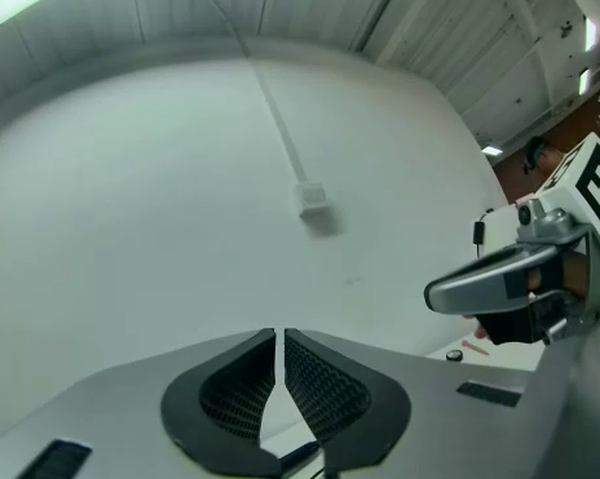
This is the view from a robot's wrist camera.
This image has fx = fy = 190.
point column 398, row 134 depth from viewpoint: 868 mm
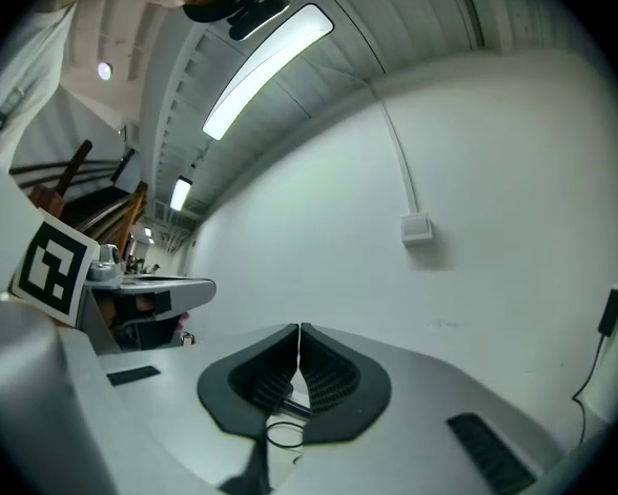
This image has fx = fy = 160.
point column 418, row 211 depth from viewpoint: 447 mm
